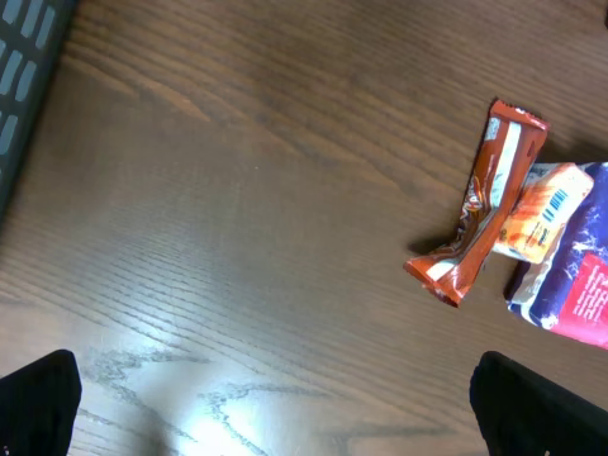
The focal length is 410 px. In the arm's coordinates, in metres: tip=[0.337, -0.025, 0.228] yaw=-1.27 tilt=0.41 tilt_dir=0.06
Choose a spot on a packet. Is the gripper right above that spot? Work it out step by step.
Packet: pixel (443, 270)
Where the gripper would land: (242, 252)
Offset right in the picture ≈ 0.154 m
Offset up in the picture ≈ -0.010 m
Picture right, in the arm's axes = (cos(yaw), sin(yaw)) = (cos(-1.27), sin(-1.27)) = (0.296, -0.955)
Picture up, in the arm's axes = (-sin(yaw), cos(yaw)) = (0.955, 0.296)
Move = offset right × picture right + offset up × picture up = 0.154 × (0.296, -0.955) + (-0.010) × (0.955, 0.296) = (0.036, -0.150) m
Goal = tip + move = (0.337, -0.025) + (0.036, -0.150) = (0.373, -0.175) m
Distance to move = √(0.036² + (-0.150)²) = 0.154 m
Lined up (within 0.02 m)? 0.154 ≥ 0.02, so no
